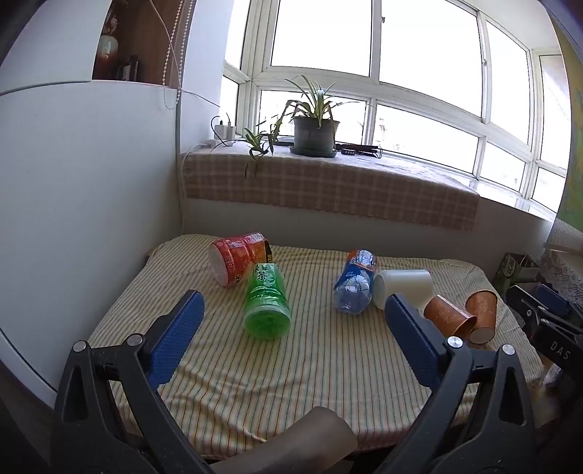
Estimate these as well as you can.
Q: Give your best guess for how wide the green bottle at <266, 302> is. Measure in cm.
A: ~5.6 cm.
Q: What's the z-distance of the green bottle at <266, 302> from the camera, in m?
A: ~0.278 m.
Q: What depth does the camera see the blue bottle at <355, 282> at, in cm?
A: ~32.2 cm.
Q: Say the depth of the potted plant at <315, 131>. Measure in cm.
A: ~58.9 cm.
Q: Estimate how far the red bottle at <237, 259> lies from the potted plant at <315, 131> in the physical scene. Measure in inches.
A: ~17.1 in.
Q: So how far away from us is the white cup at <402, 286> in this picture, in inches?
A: ~12.8 in.
